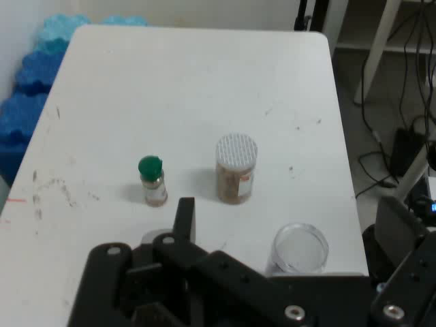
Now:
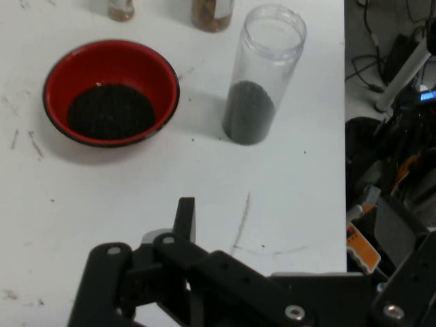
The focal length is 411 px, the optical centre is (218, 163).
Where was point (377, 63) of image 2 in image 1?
[383, 159]
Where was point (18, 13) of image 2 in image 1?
[68, 213]
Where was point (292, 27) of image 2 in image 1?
[314, 240]
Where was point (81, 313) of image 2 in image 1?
on the gripper
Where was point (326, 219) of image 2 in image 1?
out of view
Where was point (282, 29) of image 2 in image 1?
[305, 242]
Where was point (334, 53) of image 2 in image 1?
[347, 209]
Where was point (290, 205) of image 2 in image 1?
out of view
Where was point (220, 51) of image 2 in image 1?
[246, 222]
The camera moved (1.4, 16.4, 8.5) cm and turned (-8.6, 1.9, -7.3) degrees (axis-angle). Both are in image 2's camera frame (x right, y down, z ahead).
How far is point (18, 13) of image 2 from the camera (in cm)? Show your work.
Match in image 1: (68, 213)
Lens distortion: small
Corrected for the turn = (68, 213) rotated by (8.6, -1.9, 7.3) degrees = (52, 131)
Disparity in y = 131 - 13 = 118 px
Pixels from centre = 131 - 163 = -32 px
Depth = (focal length × move down - pixels from centre × move ahead) / disparity = (411 × 16.4 - (-32) × 8.5) / 118 = (6740.4 - (-272)) / 118 = 7012.4 / 118 = 59.4 cm
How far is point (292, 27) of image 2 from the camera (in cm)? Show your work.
Match in image 1: (314, 240)
Lens distortion: small
Corrected for the turn = (314, 240) rotated by (8.6, -1.9, 7.3) degrees = (292, 188)
Disparity in y = 188 - 27 = 161 px
Pixels from centre = 188 - 163 = 25 px
Depth = (focal length × move down - pixels from centre × move ahead) / disparity = (411 × 16.4 - 25 × 8.5) / 161 = (6740.4 - 212.5) / 161 = 6527.9 / 161 = 40.5 cm
